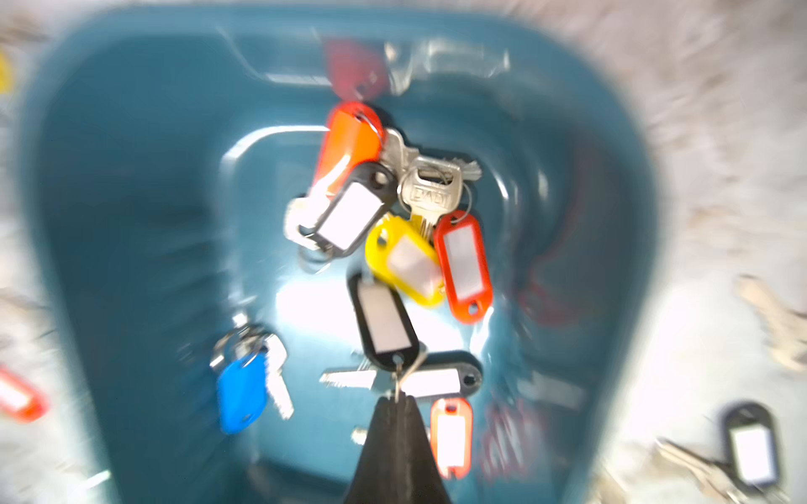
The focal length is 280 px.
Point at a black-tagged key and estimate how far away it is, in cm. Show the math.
Location: (365, 198)
Opposite edges: (327, 248), (387, 169)
Size in pixels = √((387 - 327)² + (248 - 169)²) = 99 px
Real size ≈ 4.3 cm
Depth = focal length · real size / size in pixels = 280 · 4.3 / 99 = 12.2 cm
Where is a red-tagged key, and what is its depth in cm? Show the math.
Location: (458, 233)
Opposite edges: (452, 212), (475, 322)
Size in pixels = √((475 - 452)² + (322 - 212)²) = 112 px
Real size ≈ 4.8 cm
Depth = focal length · real size / size in pixels = 280 · 4.8 / 112 = 12.0 cm
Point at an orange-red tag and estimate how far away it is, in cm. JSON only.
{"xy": [452, 413], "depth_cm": 14.9}
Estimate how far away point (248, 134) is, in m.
0.12
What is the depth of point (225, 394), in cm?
14.5
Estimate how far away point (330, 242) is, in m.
0.13
